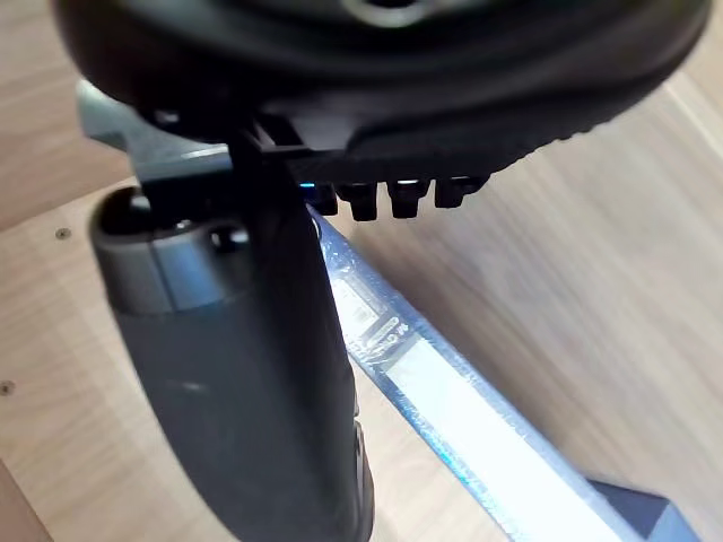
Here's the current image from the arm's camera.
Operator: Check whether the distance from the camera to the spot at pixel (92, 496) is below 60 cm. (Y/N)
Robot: Y
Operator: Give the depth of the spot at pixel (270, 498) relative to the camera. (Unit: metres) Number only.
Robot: 0.066
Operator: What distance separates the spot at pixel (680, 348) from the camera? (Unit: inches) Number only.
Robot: 7.3
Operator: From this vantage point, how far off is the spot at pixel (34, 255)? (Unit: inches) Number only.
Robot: 13.0
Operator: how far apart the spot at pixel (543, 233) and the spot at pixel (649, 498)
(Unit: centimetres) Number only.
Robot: 18.5
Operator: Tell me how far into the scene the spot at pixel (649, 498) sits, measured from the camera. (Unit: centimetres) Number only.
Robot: 21.6
